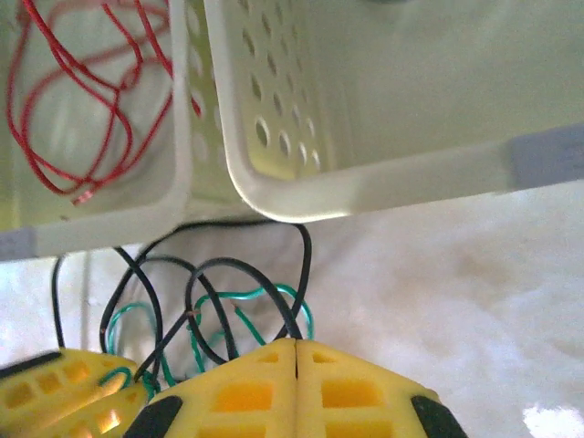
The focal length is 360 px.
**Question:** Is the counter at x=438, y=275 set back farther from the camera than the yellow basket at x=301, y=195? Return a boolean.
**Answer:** True

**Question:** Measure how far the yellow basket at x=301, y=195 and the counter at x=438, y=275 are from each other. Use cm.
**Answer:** 9.3 centimetres.

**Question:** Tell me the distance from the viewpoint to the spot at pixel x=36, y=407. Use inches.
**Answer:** 5.8 inches.

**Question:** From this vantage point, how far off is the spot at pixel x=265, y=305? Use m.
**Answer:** 0.180 metres.

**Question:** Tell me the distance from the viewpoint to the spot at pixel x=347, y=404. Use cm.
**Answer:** 7.2 centimetres.

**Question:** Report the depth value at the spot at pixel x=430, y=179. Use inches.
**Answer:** 3.1 inches.

